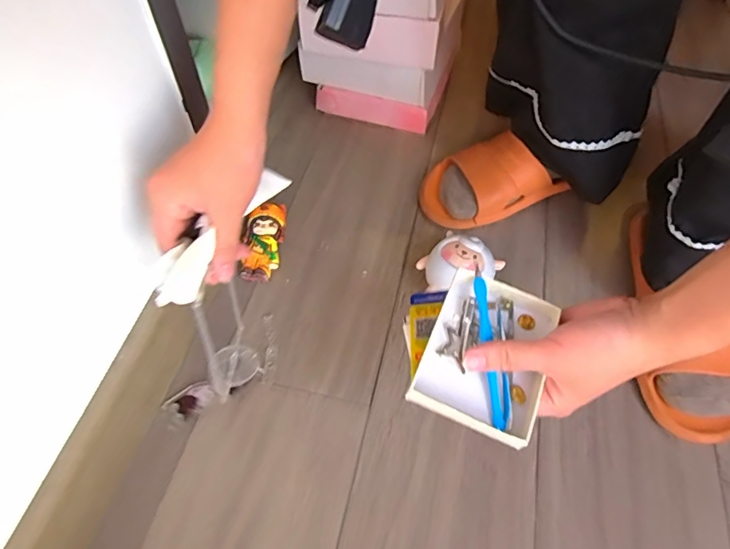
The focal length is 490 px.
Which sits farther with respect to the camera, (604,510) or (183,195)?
(604,510)

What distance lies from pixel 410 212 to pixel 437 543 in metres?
0.340

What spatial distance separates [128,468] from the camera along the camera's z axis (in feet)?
1.296

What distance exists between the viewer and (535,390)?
0.947 feet

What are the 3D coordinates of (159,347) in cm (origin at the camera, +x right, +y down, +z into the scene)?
(-17.6, 6.2, 41.9)

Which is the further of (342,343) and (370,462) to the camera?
(342,343)

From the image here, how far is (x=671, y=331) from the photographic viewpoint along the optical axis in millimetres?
254

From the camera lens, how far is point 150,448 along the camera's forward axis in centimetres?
41.0

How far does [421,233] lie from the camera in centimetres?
55.4

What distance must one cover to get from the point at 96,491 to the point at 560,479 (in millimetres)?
366

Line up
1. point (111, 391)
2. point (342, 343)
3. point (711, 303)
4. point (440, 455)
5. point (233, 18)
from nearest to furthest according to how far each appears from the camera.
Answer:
point (711, 303) → point (233, 18) → point (111, 391) → point (440, 455) → point (342, 343)

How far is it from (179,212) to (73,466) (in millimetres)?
196

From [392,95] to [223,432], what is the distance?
438 millimetres

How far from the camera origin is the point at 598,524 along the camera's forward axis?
389 mm

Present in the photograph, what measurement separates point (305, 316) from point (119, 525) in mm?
229

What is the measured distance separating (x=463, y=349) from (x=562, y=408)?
0.067 m

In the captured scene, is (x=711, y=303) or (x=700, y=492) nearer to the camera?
(x=711, y=303)

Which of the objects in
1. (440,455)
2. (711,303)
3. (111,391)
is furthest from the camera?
(440,455)

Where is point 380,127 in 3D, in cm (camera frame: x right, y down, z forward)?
(2.1, -19.5, 64.9)

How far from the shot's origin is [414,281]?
51.5cm

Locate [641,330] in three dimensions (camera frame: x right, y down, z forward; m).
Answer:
(0.148, 0.030, 0.263)

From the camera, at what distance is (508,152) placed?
54.4cm

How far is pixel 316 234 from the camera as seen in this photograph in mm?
549
